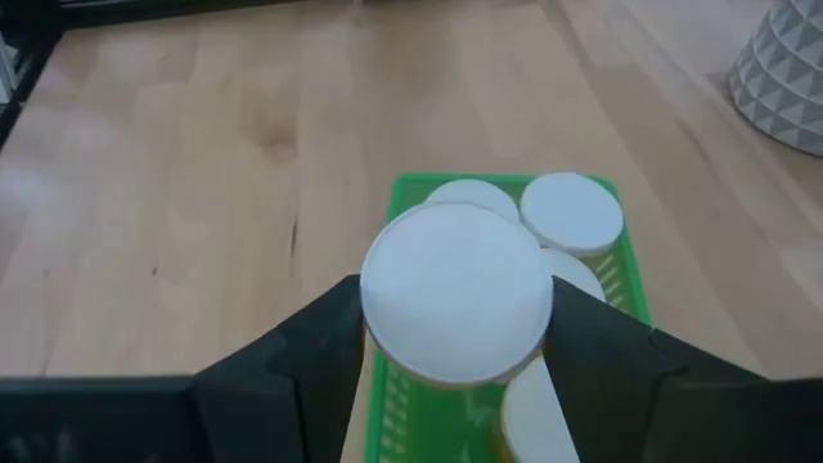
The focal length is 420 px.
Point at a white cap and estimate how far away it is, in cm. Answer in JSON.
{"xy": [455, 284], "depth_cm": 9.8}
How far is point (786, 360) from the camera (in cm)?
21.4
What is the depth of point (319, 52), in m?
0.376
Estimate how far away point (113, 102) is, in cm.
35.2
